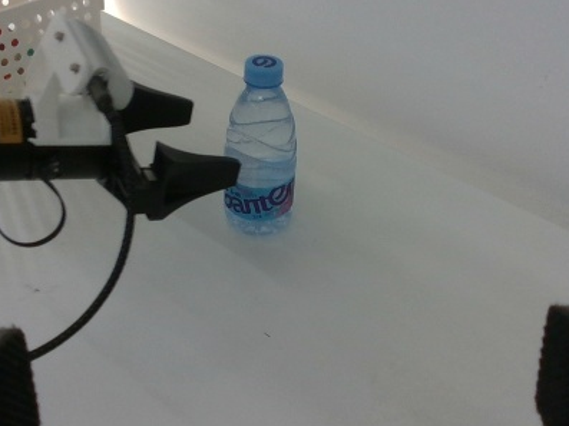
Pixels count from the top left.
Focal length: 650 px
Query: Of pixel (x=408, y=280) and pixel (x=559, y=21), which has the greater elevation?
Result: It's pixel (x=559, y=21).
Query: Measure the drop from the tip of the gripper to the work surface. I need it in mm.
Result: The tips are 301 millimeters up.
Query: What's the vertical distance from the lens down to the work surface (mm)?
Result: The camera is at 400 millimeters.
